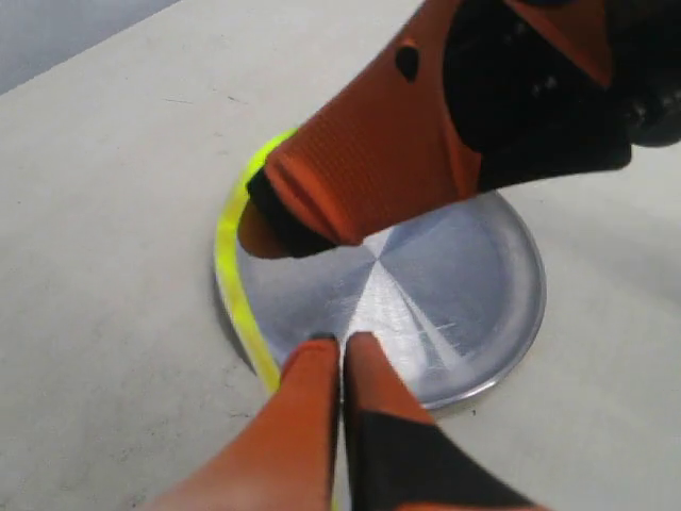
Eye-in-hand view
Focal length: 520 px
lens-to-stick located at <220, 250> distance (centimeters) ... 42.0
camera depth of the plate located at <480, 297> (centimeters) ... 42.1
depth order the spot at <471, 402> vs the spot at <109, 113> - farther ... spot at <109, 113>
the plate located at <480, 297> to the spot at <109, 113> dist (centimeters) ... 40.1
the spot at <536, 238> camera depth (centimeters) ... 46.8
